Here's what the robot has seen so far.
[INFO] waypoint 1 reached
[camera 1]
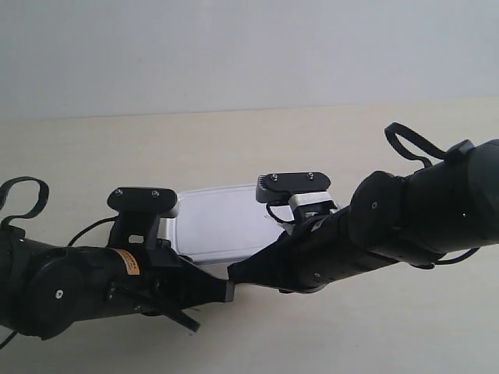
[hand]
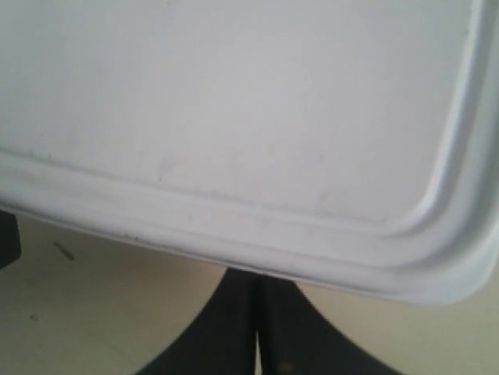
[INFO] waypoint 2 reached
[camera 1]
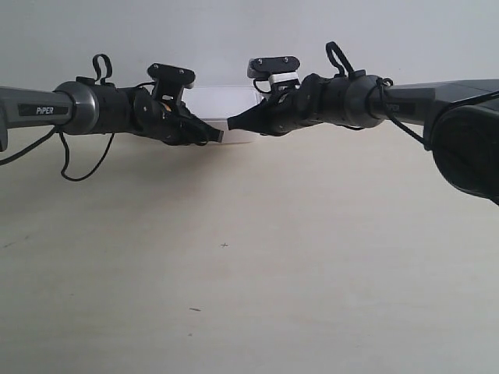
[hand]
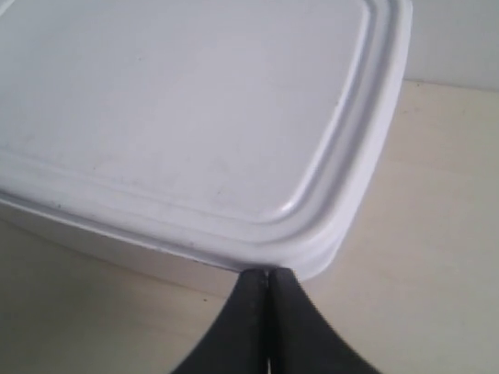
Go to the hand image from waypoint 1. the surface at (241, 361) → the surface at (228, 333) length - 10 millimeters
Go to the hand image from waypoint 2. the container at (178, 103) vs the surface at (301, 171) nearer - the surface at (301, 171)
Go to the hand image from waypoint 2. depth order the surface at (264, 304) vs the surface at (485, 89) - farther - the surface at (485, 89)
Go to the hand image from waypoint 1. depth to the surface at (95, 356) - 173 millimeters
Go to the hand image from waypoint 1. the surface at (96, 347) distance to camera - 174 millimeters
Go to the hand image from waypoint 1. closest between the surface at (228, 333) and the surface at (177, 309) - the surface at (228, 333)
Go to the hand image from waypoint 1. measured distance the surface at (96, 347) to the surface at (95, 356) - 4 millimeters
